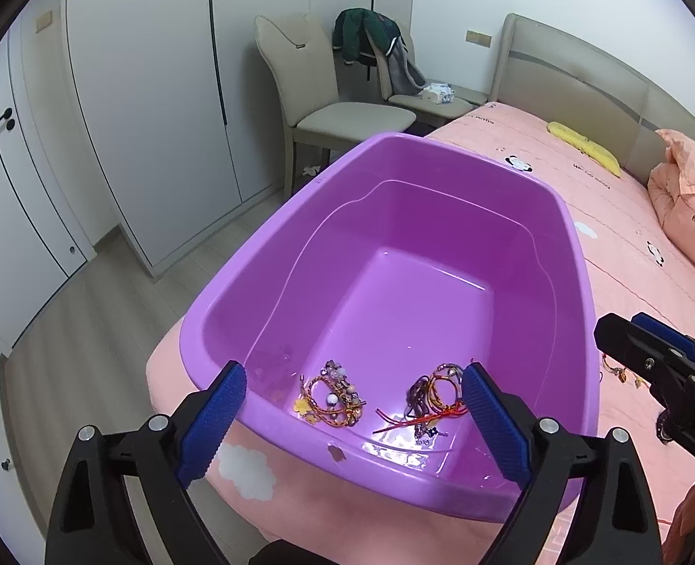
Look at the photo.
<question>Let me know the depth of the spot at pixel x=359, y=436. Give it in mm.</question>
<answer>About 273 mm.</answer>
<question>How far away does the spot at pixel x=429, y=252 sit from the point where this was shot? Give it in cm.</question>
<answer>About 42.4 cm.</answer>
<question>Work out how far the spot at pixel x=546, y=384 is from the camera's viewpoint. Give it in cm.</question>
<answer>About 17.0 cm.</answer>
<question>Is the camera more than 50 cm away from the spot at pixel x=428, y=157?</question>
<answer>No.</answer>
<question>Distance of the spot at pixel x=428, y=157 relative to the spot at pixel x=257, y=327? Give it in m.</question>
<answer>About 0.286 m.</answer>
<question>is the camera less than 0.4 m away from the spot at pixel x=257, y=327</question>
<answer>Yes.</answer>
